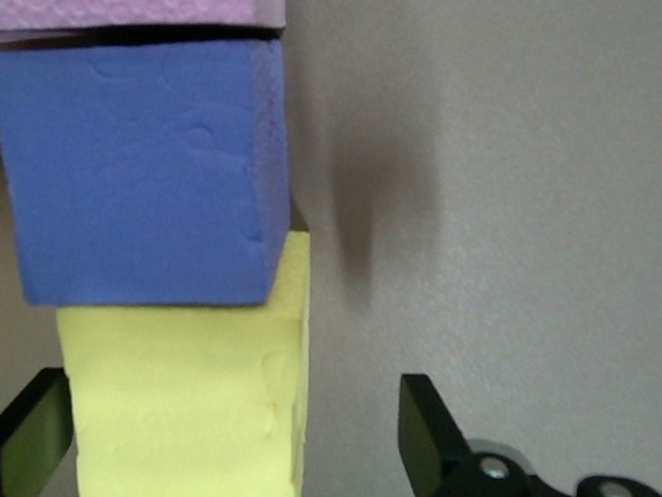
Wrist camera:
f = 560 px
(1) For the yellow foam cube @ (188, 408) to come late in a sideways sweep across the picture, which side should the sweep start on, right or left?
(1) left
(2) right
Solution: 2
(2) In a left-to-right scan of the image, is the purple foam cube @ (141, 171) met before or after the midpoint?
(1) after
(2) before
Solution: 2
